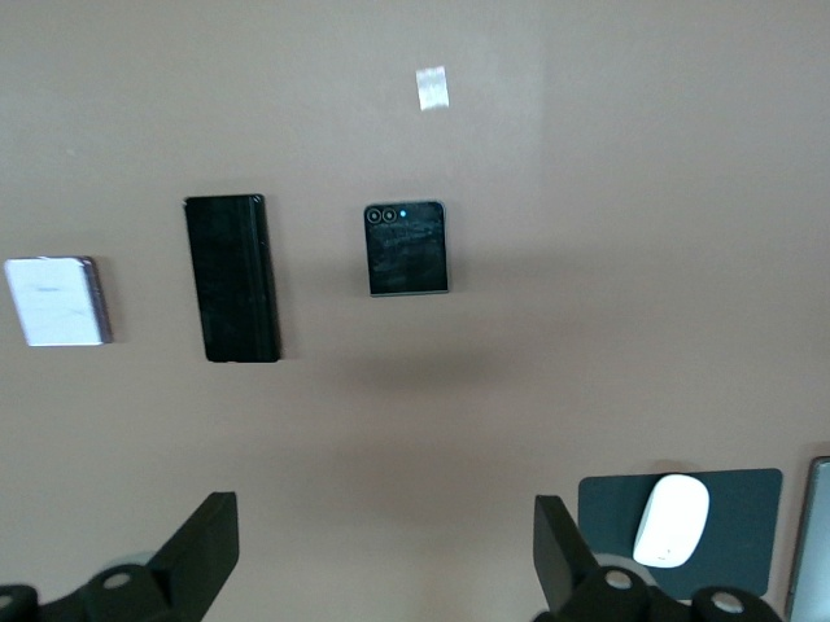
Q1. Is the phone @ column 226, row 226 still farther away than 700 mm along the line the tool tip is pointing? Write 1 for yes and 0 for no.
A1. 0

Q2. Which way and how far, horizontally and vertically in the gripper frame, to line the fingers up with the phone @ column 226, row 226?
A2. left 0.163 m; up 0.118 m

